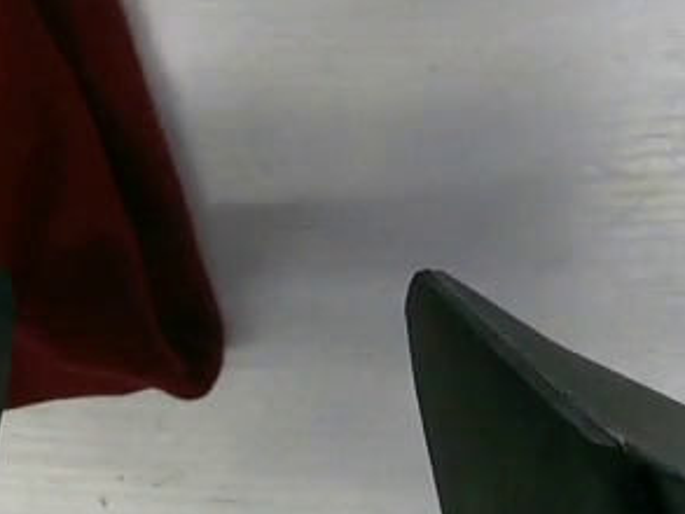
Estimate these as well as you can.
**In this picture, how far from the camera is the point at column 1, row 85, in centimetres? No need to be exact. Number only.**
15

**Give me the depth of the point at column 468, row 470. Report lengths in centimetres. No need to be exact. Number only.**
12

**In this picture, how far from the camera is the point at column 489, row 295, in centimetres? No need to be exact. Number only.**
17

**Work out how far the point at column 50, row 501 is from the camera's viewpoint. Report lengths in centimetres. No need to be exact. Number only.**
21

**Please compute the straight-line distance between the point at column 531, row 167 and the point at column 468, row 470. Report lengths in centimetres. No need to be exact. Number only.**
6

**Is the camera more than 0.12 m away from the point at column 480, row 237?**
Yes.

